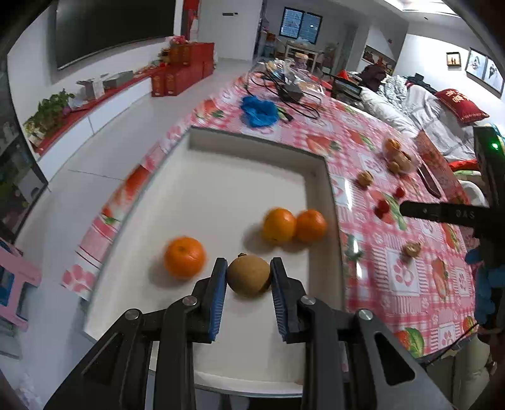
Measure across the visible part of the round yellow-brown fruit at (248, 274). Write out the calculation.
True size ≈ 2.3 cm
Edges: (244, 296), (252, 255)
Size in pixels = √((252 - 244)² + (296 - 255)²) = 42 px
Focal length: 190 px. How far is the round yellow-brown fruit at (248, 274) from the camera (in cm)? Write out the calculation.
Depth = focal length · true size / size in pixels = 190 · 2.3 / 42 = 10.4 cm
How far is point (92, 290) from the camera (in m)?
0.113
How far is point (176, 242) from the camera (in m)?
0.151
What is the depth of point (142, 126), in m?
1.287
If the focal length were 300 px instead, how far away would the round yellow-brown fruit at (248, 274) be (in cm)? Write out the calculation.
Depth = focal length · true size / size in pixels = 300 · 2.3 / 42 = 16.4 cm
